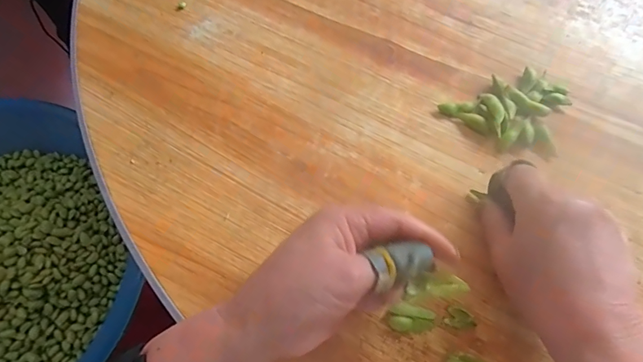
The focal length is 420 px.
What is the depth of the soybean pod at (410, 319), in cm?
29.3
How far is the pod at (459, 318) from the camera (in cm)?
29.3
